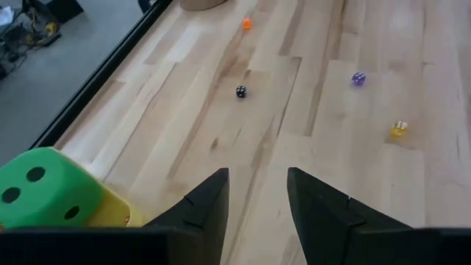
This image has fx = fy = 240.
**Question:** How far is the small black die at pixel (241,91) from where the fingertips are? Round it.
**Answer:** ~28 cm

**Question:** Would the gripper have to move left or right to meet the bright green die at pixel (51,194)?
**Answer:** left

**Question:** Work out how far the bright green die at pixel (51,194) is from the camera's viewpoint. Round it.
**Answer:** ~24 cm

**Question:** Gripper frame: the bright green die at pixel (51,194)'s up/down offset from the tool axis? Round it.
**Answer:** down by 9 cm

